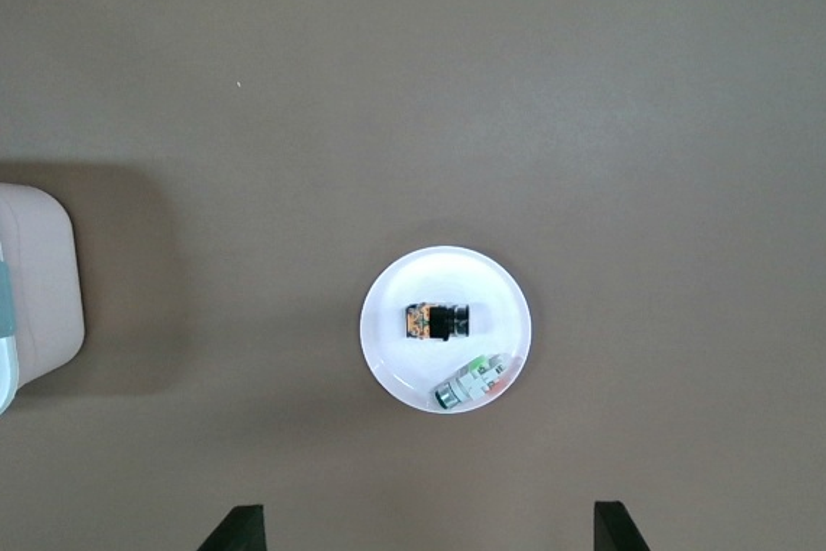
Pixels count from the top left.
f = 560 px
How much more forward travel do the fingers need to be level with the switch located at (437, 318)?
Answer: Around 428 mm to go.
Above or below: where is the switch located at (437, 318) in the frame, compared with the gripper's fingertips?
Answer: The switch located at (437, 318) appears above the gripper's fingertips in the frame.
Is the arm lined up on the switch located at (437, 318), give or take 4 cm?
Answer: Yes
